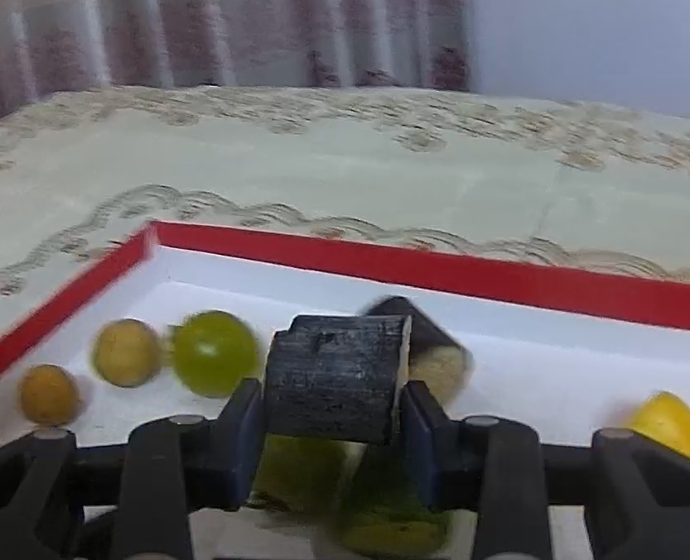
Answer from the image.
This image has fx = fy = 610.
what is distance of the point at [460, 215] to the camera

The depth is 35.3cm.

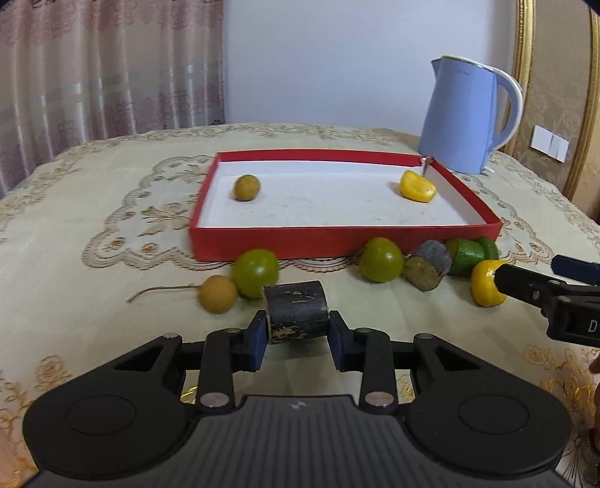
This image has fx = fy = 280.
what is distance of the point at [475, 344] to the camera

The depth is 17.1cm.

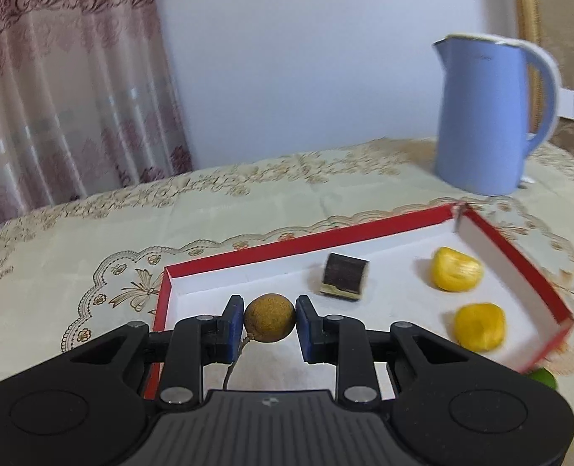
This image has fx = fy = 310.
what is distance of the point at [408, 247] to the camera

The depth is 31.0cm.

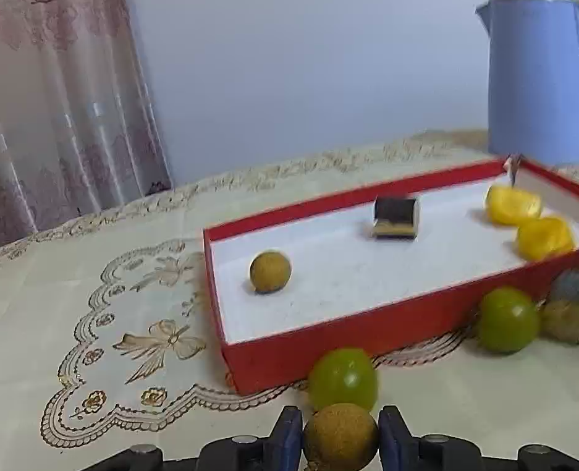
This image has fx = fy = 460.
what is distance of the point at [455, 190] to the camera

The depth is 43.1cm.

